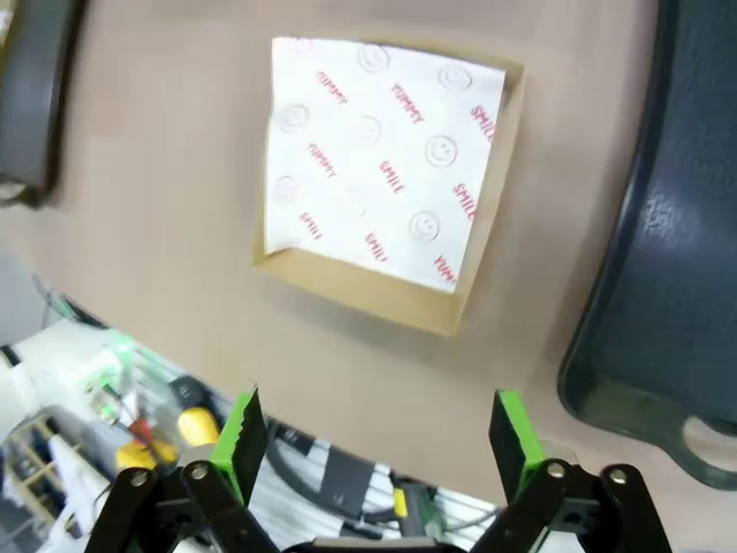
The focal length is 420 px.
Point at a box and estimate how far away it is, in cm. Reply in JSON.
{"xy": [403, 302], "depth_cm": 23.8}
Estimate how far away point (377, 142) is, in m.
0.231
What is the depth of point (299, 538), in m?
0.583
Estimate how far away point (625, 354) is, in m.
0.212
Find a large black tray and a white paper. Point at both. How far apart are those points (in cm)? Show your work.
Large black tray: pixel (651, 360), depth ≈ 20.7 cm
White paper: pixel (382, 129), depth ≈ 22.7 cm
Difference across the image ≈ 20.8 cm
Depth difference = 22.7 − 20.7 = 2.0 cm
Total distance = √(difference across the image² + depth difference²) = √(20.8² + 2.0²) = 20.9 cm
